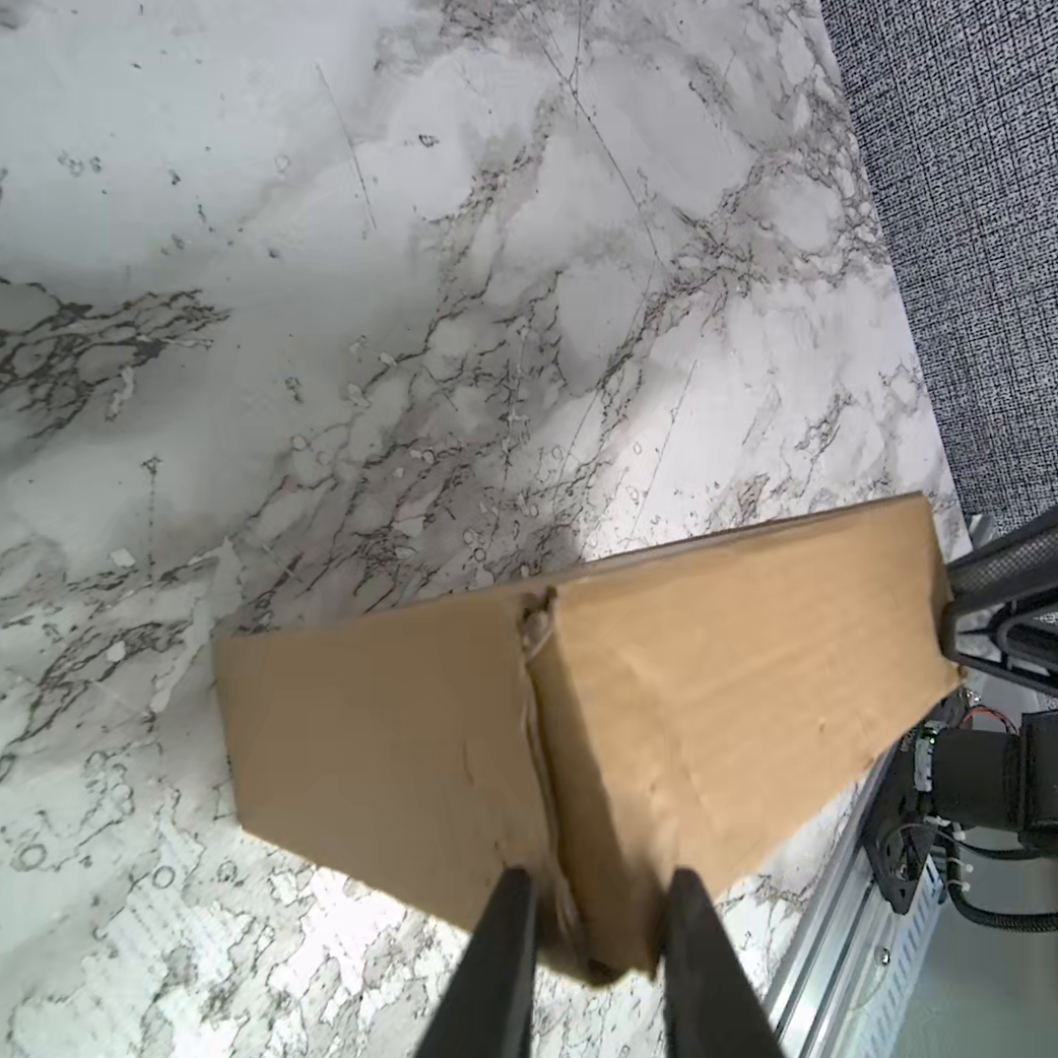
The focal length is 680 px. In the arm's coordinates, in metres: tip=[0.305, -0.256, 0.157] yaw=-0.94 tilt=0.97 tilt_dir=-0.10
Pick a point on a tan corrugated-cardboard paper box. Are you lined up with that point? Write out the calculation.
Tan corrugated-cardboard paper box: pixel (609, 722)
Where the gripper would land if it went straight down: (378, 826)
Error right in the picture ≈ -0.006 m, ignoring height (the point only appears right of the landing spot because of the viewpoint)
Error up in the picture ≈ 0.023 m
Picture right, in the arm's axes = (cos(yaw), sin(yaw)) = (cos(-0.94), sin(-0.94)) = (0.590, -0.808)
Picture up, in the arm's axes = (-sin(yaw), cos(yaw)) = (0.808, 0.590)
Move = error right * picture right + error up * picture up = -0.006 * (0.590, -0.808) + 0.023 * (0.808, 0.590) = (0.015, 0.018) m
New position = tip + move = (0.305, -0.256) + (0.015, 0.018) = (0.320, -0.238) m
Length of the move = sqrt(0.015^2 + 0.018^2) = 0.023 m
Lined up (within 0.02 m)? 0.023 >= 0.02, so no
